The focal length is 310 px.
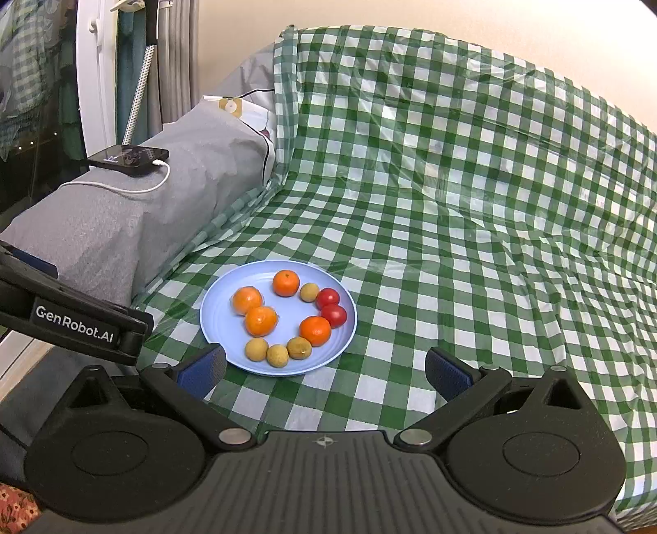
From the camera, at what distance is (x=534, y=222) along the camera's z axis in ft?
2.05

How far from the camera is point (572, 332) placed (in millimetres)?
403

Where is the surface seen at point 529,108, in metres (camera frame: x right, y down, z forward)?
(0.479, -0.392, 0.526)

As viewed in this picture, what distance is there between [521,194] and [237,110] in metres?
0.72

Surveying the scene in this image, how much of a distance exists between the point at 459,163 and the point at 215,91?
0.64 m

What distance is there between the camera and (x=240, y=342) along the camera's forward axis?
1.161 feet

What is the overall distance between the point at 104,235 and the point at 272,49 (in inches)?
24.84

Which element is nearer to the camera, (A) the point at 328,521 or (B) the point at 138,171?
(A) the point at 328,521

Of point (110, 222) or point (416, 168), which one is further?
point (416, 168)

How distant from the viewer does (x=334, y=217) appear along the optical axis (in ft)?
2.00

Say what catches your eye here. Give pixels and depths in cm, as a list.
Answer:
- fruit plate (217, 329): 36.2 cm

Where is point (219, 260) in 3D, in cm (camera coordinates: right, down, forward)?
(-16.6, -2.3, 45.5)

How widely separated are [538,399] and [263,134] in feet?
2.18

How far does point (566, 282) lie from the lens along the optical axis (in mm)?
500

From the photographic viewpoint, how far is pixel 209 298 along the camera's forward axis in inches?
14.99

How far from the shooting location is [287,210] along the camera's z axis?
0.62 meters

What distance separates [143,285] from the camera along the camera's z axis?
38.0cm
